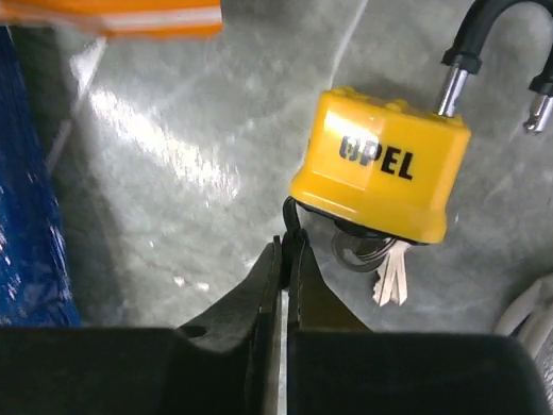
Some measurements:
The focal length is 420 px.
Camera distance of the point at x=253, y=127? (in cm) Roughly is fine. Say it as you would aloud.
Fifteen centimetres
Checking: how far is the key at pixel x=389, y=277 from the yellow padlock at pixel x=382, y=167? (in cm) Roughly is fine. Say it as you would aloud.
Six centimetres
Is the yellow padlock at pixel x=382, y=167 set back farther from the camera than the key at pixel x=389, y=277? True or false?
False
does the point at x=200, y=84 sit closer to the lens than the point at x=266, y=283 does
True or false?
False
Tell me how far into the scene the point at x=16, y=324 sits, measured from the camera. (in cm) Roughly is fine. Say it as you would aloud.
Sixteen centimetres
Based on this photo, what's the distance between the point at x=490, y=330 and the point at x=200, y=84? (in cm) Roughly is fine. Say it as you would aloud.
Fourteen centimetres
